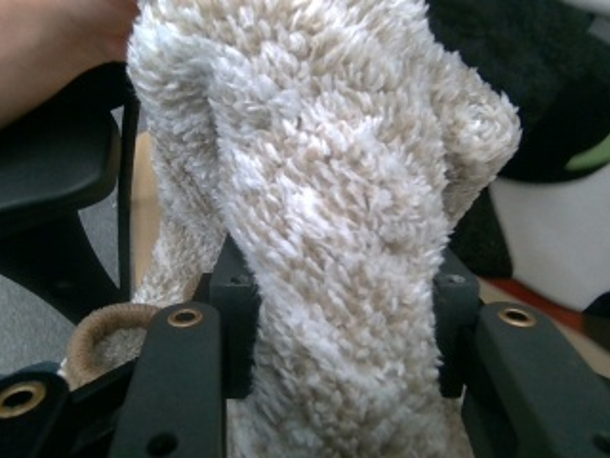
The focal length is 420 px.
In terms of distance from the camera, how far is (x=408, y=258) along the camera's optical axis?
0.245ft

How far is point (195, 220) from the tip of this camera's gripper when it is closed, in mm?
38

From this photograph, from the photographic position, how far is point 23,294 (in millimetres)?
1111

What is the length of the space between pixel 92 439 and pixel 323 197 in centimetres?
5.2

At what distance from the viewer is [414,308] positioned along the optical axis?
0.242 ft

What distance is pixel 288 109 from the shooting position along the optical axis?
2.89 inches

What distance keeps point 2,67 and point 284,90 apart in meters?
0.236

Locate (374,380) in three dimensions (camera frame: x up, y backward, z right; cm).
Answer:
(-2.6, -7.1, 1.2)

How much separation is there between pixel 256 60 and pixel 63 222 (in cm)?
30.3

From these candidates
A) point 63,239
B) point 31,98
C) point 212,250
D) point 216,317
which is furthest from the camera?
point 63,239

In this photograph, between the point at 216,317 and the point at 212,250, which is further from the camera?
the point at 212,250

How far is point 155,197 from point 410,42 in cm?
32.2

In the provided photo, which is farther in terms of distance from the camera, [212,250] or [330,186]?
[212,250]

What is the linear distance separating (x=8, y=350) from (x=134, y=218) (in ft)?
3.236

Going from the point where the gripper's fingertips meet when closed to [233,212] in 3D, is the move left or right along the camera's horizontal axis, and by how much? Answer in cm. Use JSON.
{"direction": "left", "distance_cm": 1.9}

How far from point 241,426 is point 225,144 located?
0.180ft

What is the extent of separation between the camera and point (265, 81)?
2.86 inches

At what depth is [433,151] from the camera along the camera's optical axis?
0.252 ft

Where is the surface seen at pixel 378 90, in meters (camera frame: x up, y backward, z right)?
(0.024, -0.072, 0.013)

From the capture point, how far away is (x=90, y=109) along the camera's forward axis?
10.74 inches

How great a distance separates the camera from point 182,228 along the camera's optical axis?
0.401 ft

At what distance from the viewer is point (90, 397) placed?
0.063 meters

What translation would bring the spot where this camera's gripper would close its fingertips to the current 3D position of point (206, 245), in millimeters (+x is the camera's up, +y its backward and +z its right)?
(2, -10, -35)

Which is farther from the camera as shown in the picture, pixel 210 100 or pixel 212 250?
pixel 212 250

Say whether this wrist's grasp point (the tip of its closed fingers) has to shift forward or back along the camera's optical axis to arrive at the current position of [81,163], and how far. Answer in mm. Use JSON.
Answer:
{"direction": "forward", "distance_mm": 136}

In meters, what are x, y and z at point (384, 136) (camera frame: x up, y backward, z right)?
(0.016, -0.072, 0.014)

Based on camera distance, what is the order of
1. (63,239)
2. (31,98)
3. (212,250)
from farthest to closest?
(63,239) > (31,98) > (212,250)
